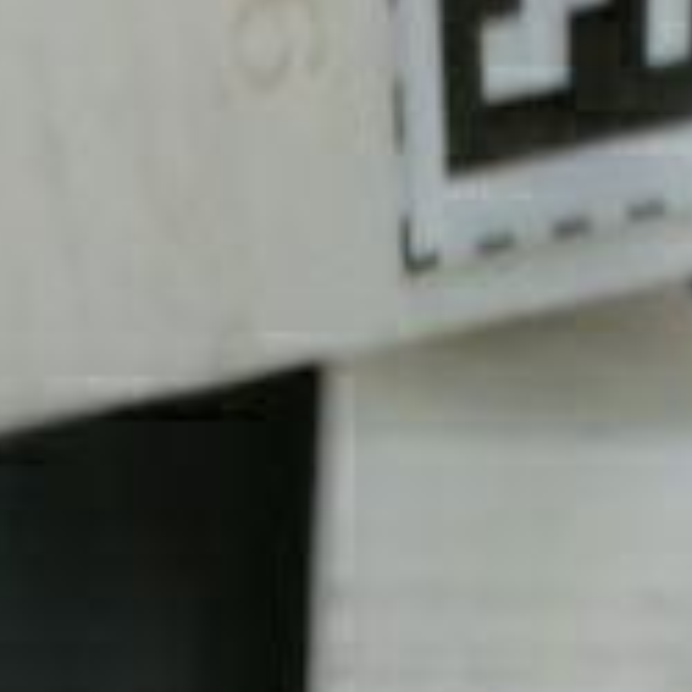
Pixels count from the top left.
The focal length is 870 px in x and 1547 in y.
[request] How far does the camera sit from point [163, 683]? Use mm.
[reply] It's about 96 millimetres away.
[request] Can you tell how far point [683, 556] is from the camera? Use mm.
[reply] Approximately 58 millimetres.
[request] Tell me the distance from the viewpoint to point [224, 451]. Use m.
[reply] 0.090 metres or so.
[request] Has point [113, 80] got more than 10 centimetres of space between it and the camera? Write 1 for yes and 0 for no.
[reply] 0
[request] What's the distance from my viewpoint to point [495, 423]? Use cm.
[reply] That's 5.6 centimetres.
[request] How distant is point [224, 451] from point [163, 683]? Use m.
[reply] ~0.017 metres
